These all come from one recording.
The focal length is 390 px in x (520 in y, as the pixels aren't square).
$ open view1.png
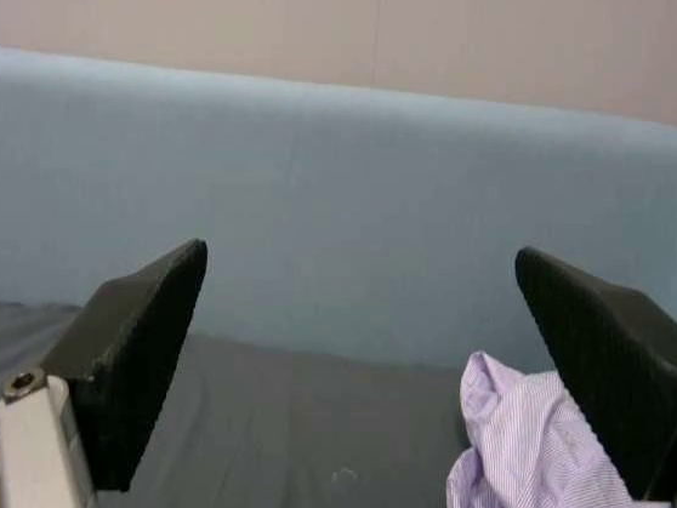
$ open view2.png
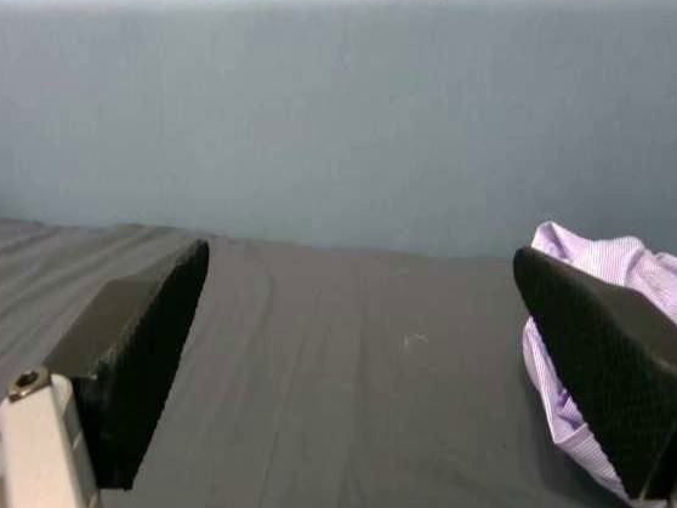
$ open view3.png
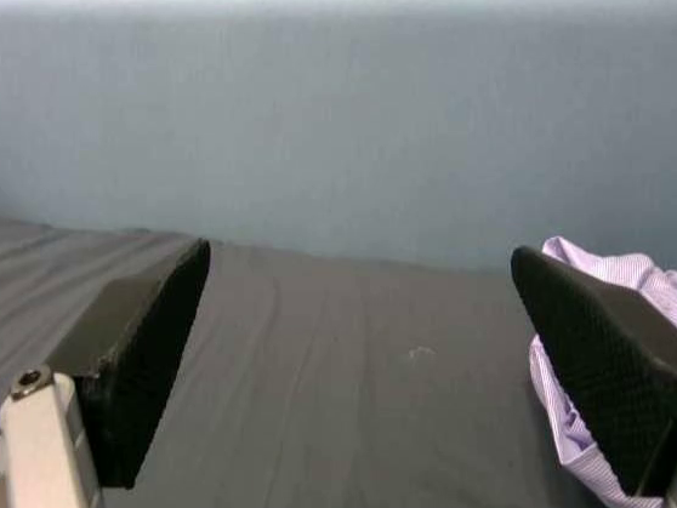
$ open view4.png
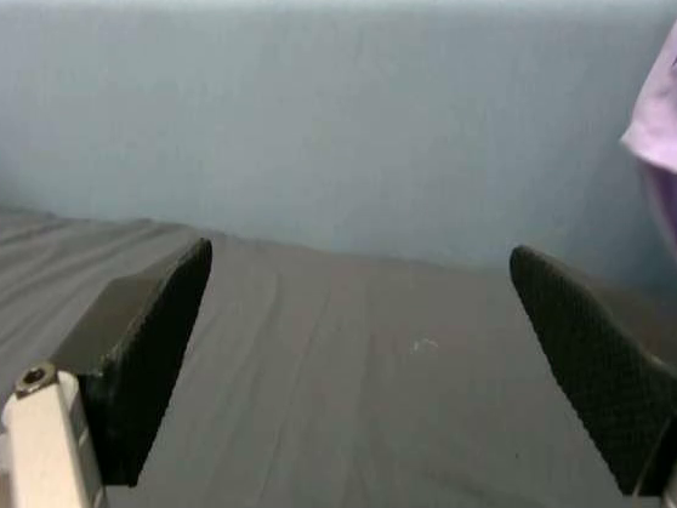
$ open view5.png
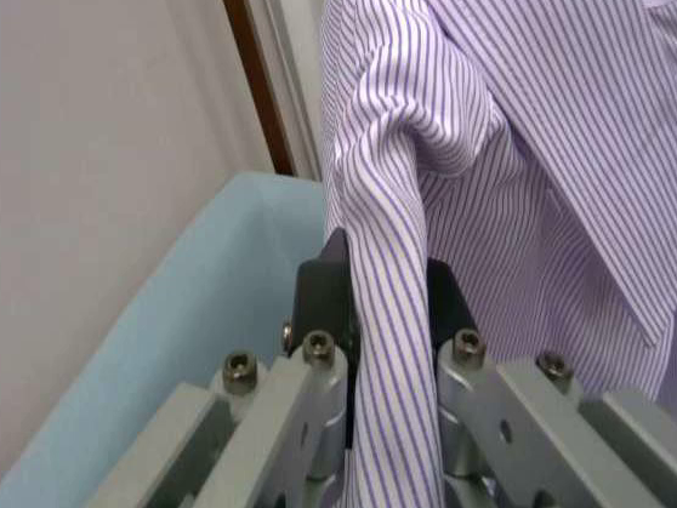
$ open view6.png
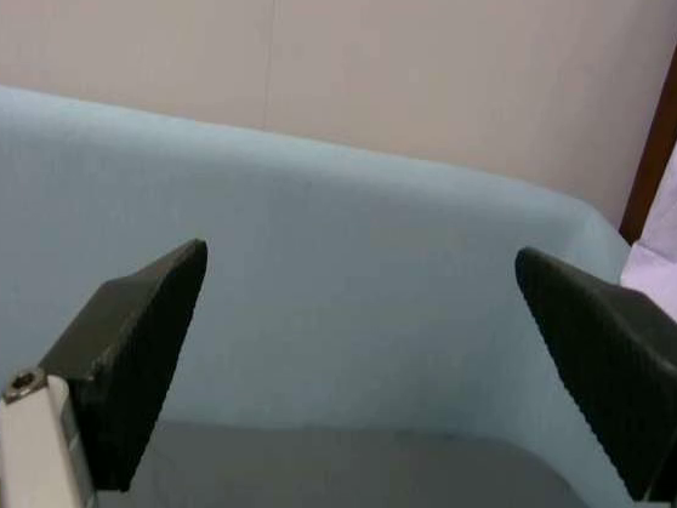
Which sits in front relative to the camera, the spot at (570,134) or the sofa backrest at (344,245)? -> It looks like the sofa backrest at (344,245) is nearer.
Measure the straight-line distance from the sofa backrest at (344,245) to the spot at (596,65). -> About 569 millimetres.
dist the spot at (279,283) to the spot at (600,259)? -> That's roughly 501 millimetres.
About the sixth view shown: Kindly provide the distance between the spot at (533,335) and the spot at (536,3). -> Roughly 442 millimetres.
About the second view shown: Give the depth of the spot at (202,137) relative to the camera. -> It's roughly 681 millimetres from the lens.
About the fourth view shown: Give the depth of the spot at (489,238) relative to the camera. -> Estimated at 664 millimetres.
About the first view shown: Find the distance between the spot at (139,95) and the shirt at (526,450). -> Around 647 millimetres, point to point.
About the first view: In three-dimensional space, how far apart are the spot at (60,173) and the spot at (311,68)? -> Straight line: 461 millimetres.
